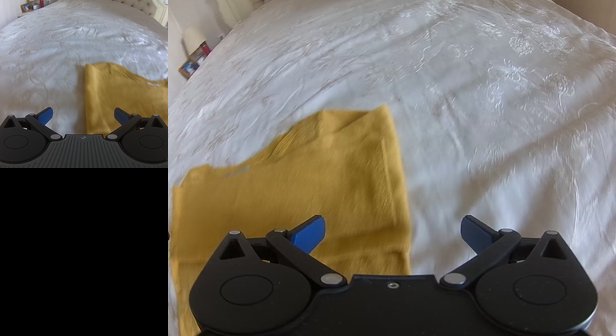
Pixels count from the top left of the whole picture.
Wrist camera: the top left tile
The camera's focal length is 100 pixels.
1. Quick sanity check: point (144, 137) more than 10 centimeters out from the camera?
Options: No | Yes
No
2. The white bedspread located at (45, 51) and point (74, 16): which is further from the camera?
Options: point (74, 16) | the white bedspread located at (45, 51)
point (74, 16)
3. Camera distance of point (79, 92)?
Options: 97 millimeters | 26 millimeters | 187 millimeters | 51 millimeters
187 millimeters
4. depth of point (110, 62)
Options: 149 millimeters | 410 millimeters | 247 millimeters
247 millimeters
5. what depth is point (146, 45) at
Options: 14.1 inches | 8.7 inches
14.1 inches
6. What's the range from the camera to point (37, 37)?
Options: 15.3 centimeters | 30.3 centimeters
30.3 centimeters
